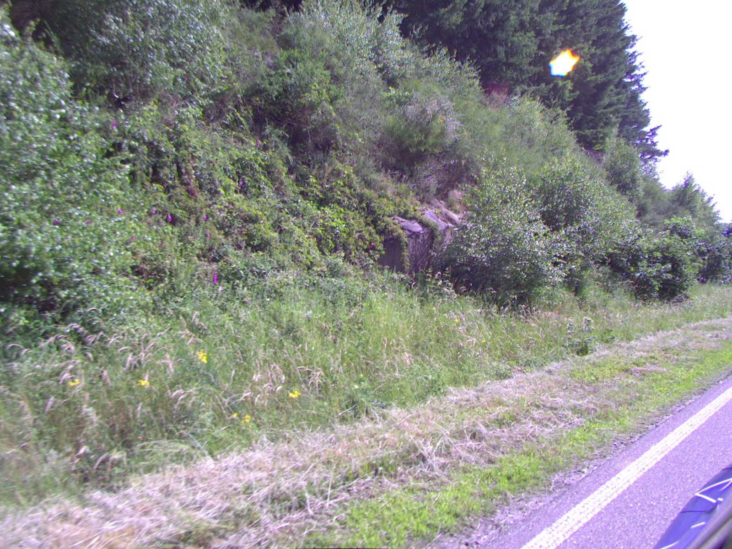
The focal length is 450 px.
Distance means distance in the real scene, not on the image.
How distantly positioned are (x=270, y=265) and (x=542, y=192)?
9.12 metres

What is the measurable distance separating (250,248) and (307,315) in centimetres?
188

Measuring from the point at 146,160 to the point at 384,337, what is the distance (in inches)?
187

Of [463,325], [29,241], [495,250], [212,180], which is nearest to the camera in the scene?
[29,241]

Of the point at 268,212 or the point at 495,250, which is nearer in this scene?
the point at 268,212

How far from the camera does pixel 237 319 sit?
6.28 metres

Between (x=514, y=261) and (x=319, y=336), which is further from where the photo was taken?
(x=514, y=261)

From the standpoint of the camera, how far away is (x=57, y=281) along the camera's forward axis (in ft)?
16.0

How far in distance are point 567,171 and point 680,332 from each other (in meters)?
4.95

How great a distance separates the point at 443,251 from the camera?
1069 cm

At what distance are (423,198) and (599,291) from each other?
5.97 metres

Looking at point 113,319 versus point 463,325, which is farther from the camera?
point 463,325

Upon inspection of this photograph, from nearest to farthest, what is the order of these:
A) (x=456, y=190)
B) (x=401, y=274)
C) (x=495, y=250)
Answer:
1. (x=401, y=274)
2. (x=495, y=250)
3. (x=456, y=190)

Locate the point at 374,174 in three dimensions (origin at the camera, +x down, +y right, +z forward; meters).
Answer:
(-2.36, 0.19, 11.13)

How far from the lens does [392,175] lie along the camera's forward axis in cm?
1205

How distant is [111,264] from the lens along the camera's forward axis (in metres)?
5.22

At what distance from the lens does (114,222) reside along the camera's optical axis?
202 inches

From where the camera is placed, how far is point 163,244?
666 centimetres

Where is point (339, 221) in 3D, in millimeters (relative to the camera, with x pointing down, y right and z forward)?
(-1096, -572, 9770)

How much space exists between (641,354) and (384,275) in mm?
4875

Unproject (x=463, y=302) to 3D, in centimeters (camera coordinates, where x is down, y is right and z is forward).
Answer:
(55, 199, 943)

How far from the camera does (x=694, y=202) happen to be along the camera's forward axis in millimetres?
34993

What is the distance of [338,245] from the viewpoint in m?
9.56
